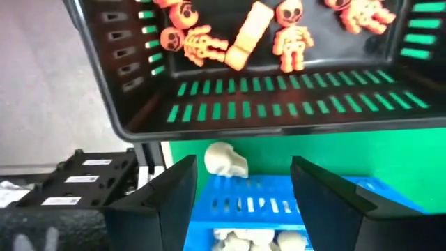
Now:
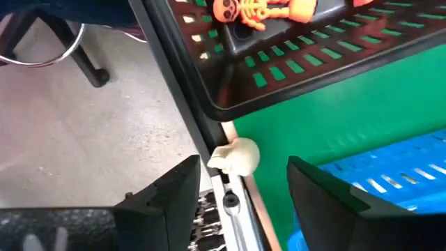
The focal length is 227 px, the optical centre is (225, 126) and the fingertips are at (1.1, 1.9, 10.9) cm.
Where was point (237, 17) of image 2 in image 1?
[180, 49]
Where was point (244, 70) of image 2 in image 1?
[172, 98]
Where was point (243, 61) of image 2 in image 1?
[178, 87]
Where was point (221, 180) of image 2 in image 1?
[147, 170]
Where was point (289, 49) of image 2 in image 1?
[215, 89]
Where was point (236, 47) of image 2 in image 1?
[177, 72]
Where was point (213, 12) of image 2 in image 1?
[160, 40]
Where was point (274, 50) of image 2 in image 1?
[204, 87]
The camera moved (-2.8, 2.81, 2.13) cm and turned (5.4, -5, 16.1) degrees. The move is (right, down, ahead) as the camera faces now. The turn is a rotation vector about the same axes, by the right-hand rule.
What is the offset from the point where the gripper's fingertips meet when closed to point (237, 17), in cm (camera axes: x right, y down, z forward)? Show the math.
Match in image 1: (180, 49)
Lens distortion: small
With the camera's turn undone = (180, 49) rotated by (-5.4, 5, -16.1) degrees = (185, 85)
Parallax in y = 85 − 17 = 68 px
Pixels from centre = 85 − 126 = -41 px
Depth = (focal length × move down − pixels from centre × move ahead) ÷ parallax = (227 × 2.81 − (-41) × 2.13) ÷ 68 = (637.87 − (-87.33)) ÷ 68 = 725.2 ÷ 68 = 10.7 cm
Right of the camera = (x − centre x) × depth ÷ focal length = (237 − 225) × 10.7 ÷ 227 = 0.6 cm
Down from the camera = (y − centre y) × depth ÷ focal length = (17 − 126) × 10.7 ÷ 227 = -5.1 cm
Offset = (right, down, depth) − fingertips = (0.6, -5.1, 10.7) − (1.1, 1.9, 10.9) = (-0.5, -7.0, -0.2) cm
Between the fingers? no
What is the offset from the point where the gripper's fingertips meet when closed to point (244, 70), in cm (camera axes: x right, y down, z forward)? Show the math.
Match in image 1: (172, 98)
Lens distortion: small
With the camera's turn undone = (172, 98) rotated by (-5.4, 5, -16.1) degrees = (190, 132)
Parallax in y = 132 − 70 = 62 px
Pixels from centre = 132 − 126 = 6 px
Depth = (focal length × move down − pixels from centre × move ahead) ÷ parallax = (227 × 2.81 − 6 × 2.13) ÷ 62 = (637.87 − 12.78) ÷ 62 = 625.09 ÷ 62 = 10.1 cm
Right of the camera = (x − centre x) × depth ÷ focal length = (244 − 225) × 10.1 ÷ 227 = 0.8 cm
Down from the camera = (y − centre y) × depth ÷ focal length = (70 − 126) × 10.1 ÷ 227 = -2.5 cm
Offset = (right, down, depth) − fingertips = (0.8, -2.5, 10.1) − (1.1, 1.9, 10.9) = (-0.3, -4.4, -0.8) cm
Between the fingers? no
